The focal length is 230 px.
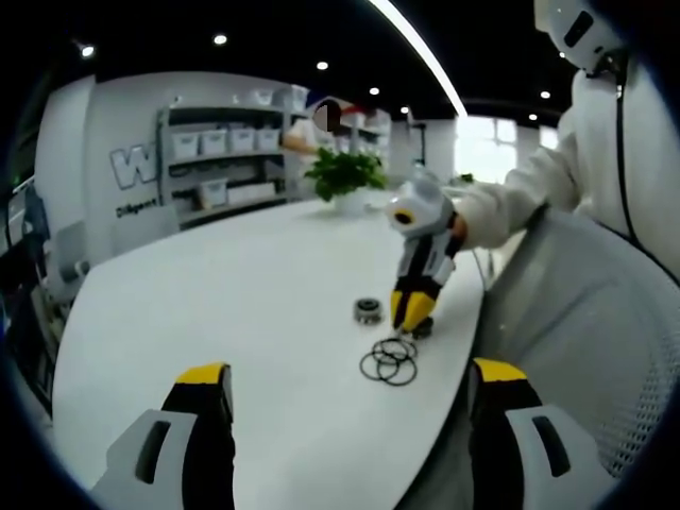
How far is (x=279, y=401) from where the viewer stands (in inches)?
7.22

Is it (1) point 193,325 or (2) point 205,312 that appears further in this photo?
(2) point 205,312

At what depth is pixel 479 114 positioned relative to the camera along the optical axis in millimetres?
3711

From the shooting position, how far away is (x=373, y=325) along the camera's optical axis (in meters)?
0.296

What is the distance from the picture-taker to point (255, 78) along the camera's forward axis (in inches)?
86.59

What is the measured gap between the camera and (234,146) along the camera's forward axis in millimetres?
1884

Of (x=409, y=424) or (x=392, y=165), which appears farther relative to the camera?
(x=392, y=165)

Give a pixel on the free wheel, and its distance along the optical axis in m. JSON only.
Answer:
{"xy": [370, 311], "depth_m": 0.298}

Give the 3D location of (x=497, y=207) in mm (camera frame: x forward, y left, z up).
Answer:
(279, -227, 79)

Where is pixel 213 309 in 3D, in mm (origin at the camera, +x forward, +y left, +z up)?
(325, 224, -83)

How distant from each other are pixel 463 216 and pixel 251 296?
363 mm

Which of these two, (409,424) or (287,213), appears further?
(287,213)

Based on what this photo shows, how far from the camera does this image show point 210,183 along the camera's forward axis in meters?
1.955

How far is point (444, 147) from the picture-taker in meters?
4.482

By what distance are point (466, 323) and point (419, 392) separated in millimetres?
144

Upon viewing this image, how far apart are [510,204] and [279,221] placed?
0.848 meters

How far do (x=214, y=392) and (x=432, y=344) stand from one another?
0.825ft

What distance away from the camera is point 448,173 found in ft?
15.033
